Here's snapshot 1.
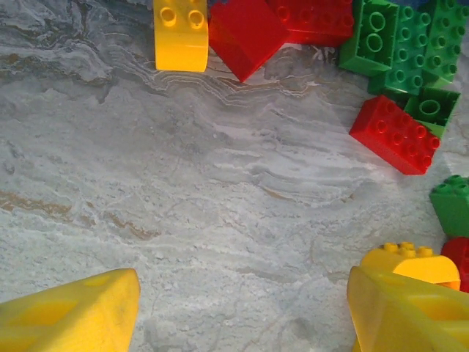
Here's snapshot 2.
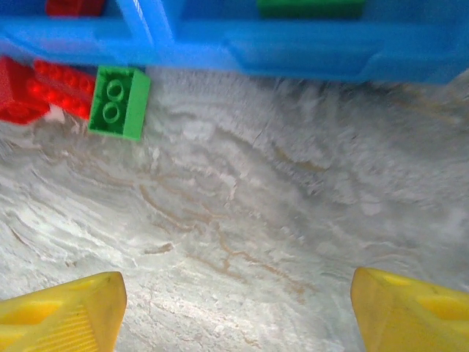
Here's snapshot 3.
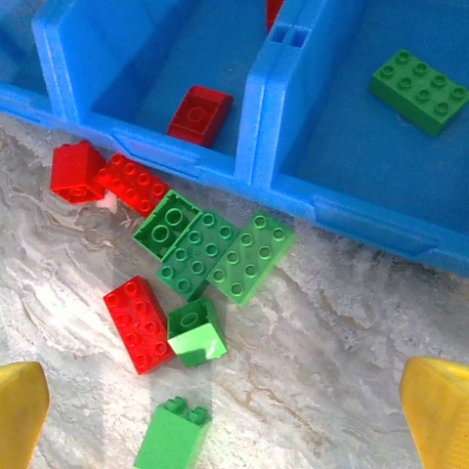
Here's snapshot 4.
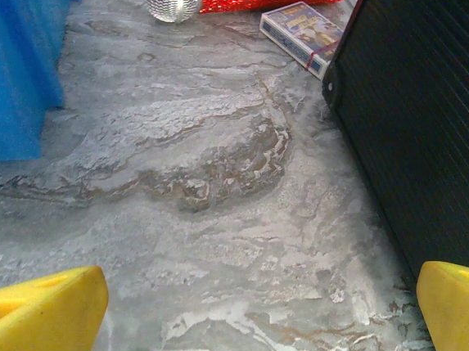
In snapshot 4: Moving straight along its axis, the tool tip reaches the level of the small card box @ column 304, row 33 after 0.26 meters.
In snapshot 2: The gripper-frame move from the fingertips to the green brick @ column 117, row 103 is 0.08 meters to the left, 0.03 meters up and 0.14 meters forward.
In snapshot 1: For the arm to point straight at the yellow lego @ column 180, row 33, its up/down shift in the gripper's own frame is 0.08 meters up.
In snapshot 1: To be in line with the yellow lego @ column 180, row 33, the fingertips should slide 0.04 meters to the left.
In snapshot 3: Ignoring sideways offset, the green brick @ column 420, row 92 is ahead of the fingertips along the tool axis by 0.22 meters.
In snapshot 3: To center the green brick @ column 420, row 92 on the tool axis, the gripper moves 0.14 meters to the right and 0.05 meters up.
